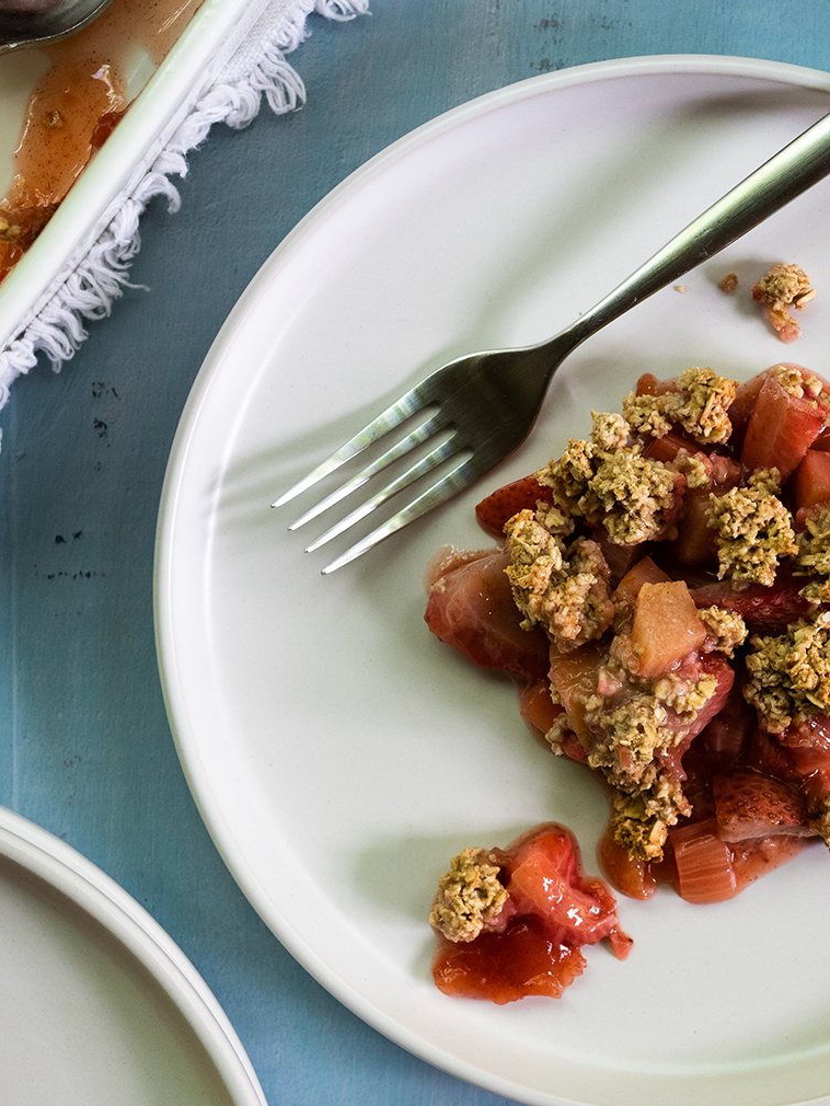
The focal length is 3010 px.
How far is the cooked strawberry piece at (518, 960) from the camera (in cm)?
67.8
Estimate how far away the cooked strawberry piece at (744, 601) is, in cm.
66.5
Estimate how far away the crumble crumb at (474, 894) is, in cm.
67.0
